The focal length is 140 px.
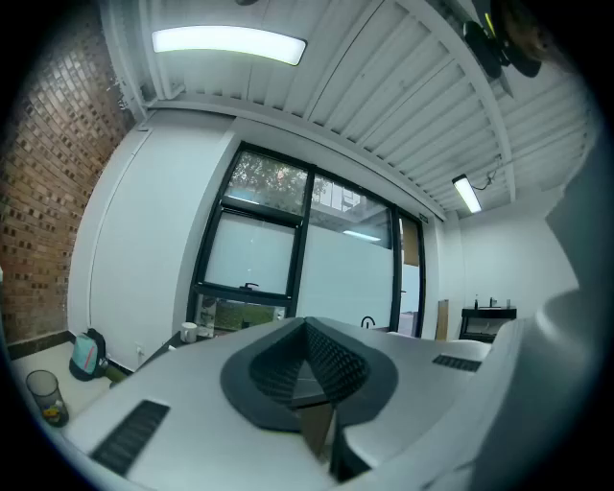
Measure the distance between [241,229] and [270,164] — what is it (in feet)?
4.507

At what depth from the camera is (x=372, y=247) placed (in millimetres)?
2985

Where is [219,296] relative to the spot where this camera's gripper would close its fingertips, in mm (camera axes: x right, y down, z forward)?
(-1211, 641, 1597)

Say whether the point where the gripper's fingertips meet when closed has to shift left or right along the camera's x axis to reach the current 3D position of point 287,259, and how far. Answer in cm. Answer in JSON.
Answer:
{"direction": "left", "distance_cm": 34.0}

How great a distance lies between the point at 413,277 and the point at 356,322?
7.543ft

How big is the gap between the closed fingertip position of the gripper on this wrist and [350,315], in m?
2.769

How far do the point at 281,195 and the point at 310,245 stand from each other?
1.023 m

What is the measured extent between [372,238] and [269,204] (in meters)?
2.264

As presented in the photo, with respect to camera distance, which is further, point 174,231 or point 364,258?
point 364,258

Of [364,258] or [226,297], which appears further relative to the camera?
[364,258]

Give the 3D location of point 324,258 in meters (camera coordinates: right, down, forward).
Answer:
(0.278, 0.226, 2.473)

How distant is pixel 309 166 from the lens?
275.9 centimetres

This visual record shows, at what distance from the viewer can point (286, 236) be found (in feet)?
7.533

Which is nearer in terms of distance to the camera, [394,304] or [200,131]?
[200,131]

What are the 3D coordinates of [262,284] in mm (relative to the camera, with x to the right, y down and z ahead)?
(-676, 571, 2019)

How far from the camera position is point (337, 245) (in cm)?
263.2

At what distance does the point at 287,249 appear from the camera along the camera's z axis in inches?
88.94

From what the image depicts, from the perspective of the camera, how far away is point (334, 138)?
2.395m

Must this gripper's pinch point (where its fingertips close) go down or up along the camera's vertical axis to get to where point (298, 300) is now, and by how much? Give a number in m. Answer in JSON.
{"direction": "down", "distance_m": 0.803}

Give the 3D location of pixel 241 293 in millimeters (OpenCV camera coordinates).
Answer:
(-917, 663, 1811)

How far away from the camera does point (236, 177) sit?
2.165 meters

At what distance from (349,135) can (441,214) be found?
3.935m

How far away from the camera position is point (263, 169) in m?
2.388

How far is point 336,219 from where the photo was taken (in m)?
2.744

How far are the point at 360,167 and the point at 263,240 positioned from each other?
2.480 meters

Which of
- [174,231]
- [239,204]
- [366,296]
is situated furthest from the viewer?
[366,296]

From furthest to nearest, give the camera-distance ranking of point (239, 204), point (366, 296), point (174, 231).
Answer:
point (366, 296), point (239, 204), point (174, 231)
